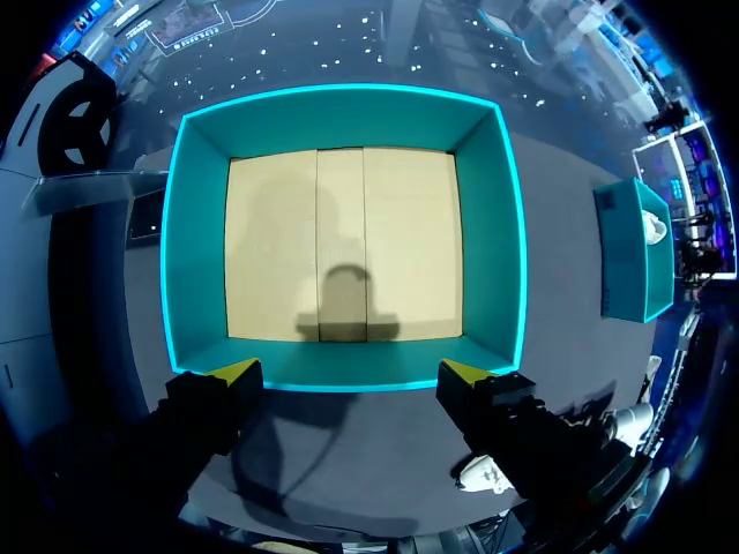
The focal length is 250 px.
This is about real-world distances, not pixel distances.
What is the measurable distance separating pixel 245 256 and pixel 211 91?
371mm

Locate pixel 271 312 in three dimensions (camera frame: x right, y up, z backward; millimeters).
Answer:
(-127, -51, -331)

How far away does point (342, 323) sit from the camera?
33.4 cm

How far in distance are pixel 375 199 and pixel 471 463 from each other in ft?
1.691

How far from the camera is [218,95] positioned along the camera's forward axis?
318 millimetres

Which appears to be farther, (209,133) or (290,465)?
(290,465)

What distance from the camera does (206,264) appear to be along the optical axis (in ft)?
0.908

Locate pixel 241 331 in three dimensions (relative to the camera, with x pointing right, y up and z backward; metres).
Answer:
(-0.179, -0.084, -0.331)

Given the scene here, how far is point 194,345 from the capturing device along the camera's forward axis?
23.7 cm

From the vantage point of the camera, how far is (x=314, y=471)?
1.116 feet

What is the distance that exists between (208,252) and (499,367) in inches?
14.77

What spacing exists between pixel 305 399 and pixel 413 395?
16.9 cm

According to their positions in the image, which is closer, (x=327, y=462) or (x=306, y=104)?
(x=306, y=104)

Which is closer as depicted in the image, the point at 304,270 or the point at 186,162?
the point at 186,162

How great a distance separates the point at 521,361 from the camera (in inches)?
13.79

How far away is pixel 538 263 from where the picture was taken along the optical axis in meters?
0.348

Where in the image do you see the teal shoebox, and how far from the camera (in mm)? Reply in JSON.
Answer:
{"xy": [348, 115], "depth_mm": 245}

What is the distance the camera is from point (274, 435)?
33.7 cm
